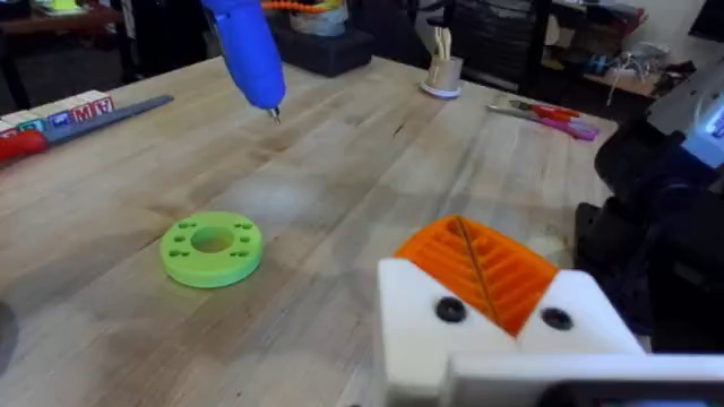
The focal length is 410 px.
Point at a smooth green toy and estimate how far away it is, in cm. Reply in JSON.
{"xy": [212, 242], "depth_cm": 39.6}
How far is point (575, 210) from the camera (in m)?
0.540
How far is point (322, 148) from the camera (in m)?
0.587
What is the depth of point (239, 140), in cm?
57.4
